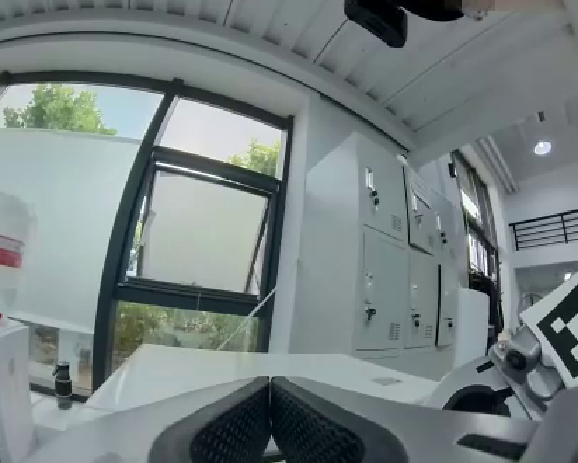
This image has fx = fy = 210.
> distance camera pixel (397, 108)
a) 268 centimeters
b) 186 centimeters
b
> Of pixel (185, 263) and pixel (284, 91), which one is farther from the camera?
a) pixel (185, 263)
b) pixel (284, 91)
b
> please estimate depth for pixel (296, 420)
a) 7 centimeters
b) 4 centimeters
a
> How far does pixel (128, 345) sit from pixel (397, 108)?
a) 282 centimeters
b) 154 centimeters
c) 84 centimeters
a
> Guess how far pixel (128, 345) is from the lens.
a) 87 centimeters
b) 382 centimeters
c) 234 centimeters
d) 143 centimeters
a
